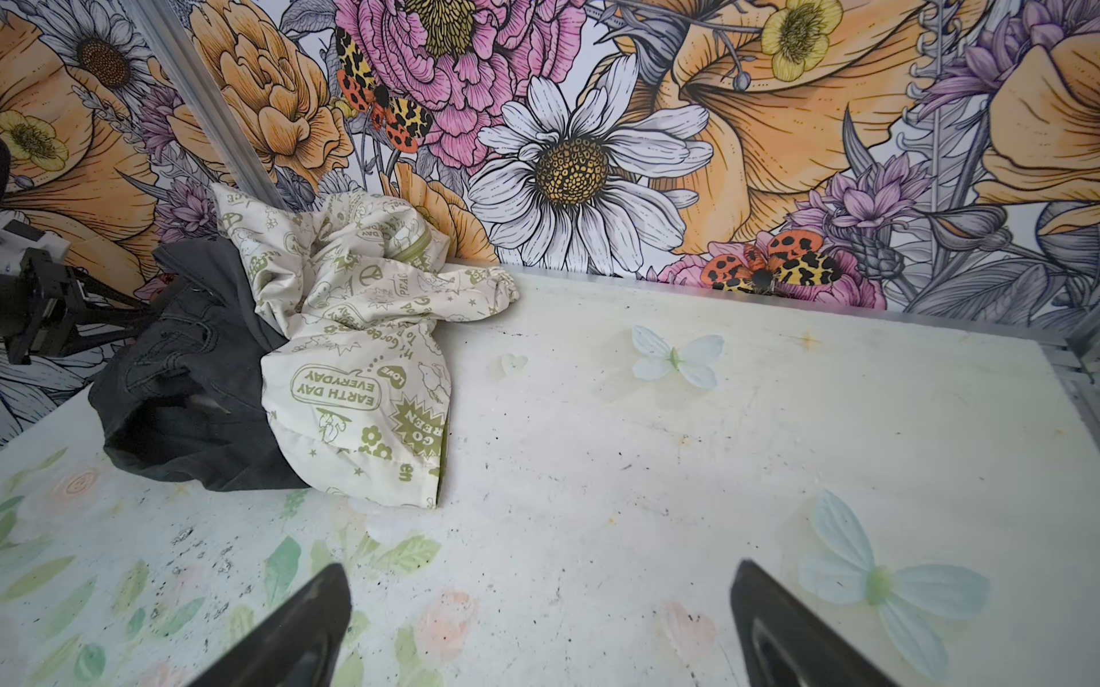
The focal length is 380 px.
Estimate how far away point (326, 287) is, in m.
0.454
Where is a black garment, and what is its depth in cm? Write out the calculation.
Pixel: (177, 437)
Opposite edges: (169, 243), (204, 485)
Apparent span = √((204 - 169)² + (485 - 243)²) = 245 px
Actual span ≈ 27.6 cm
Depth = focal length × actual span / apparent span = 380 × 27.6 / 245 = 42.8 cm
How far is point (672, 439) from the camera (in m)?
0.368
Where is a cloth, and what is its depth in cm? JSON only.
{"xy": [341, 265], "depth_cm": 45.6}
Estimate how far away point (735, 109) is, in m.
0.395
